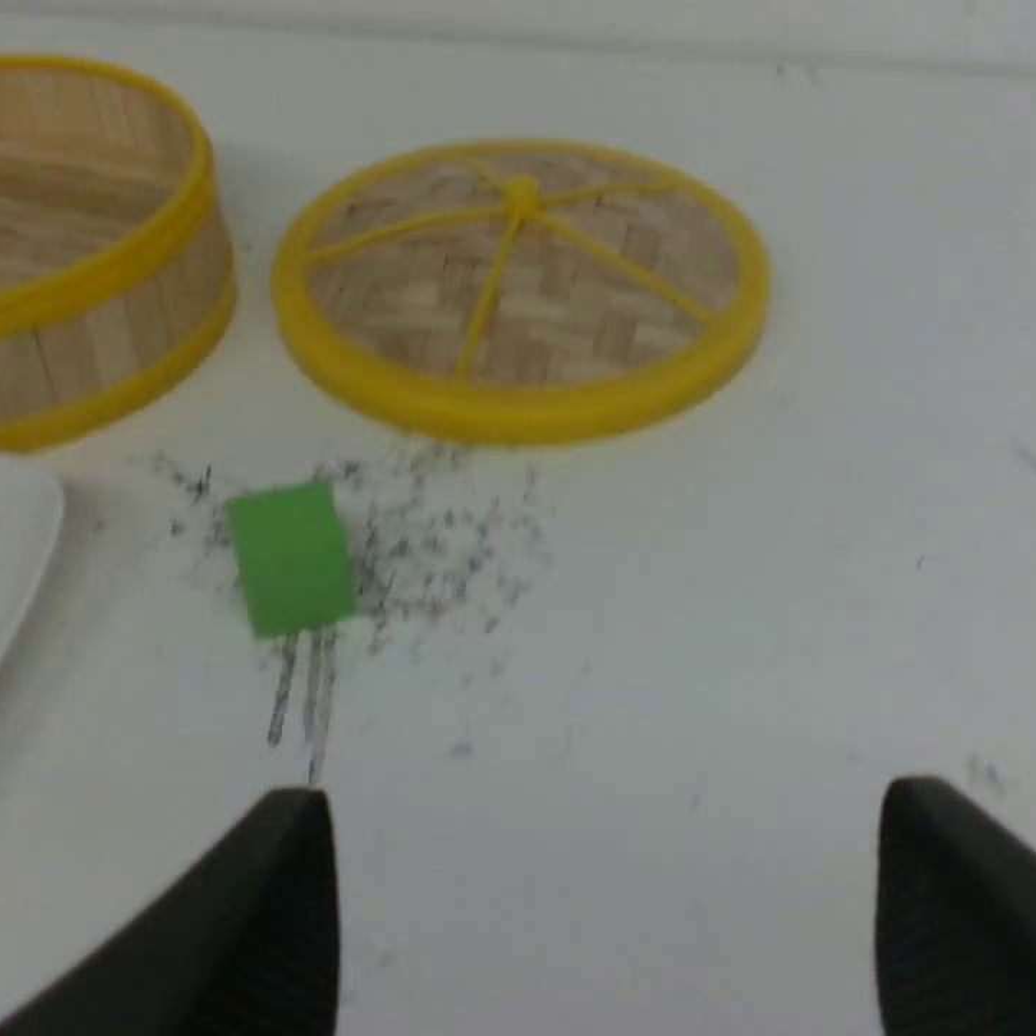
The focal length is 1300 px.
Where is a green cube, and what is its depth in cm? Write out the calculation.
Location: (284, 520)
Edge pixels: (277, 490), (309, 627)
Size in the image = √((309 - 277)² + (627 - 490)²) = 141 px
Actual size ≈ 4.8 cm
Depth = focal length · actual size / size in the image = 1300 · 4.8 / 141 = 44.3 cm
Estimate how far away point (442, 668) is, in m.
0.431
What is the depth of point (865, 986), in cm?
34.9
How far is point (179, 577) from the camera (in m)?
0.461
